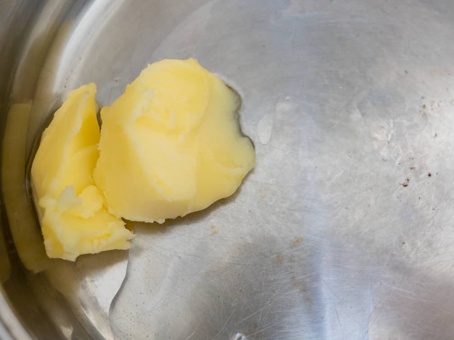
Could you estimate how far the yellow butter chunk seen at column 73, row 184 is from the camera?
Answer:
around 24.4 cm
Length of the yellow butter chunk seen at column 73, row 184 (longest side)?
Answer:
around 5.2 cm
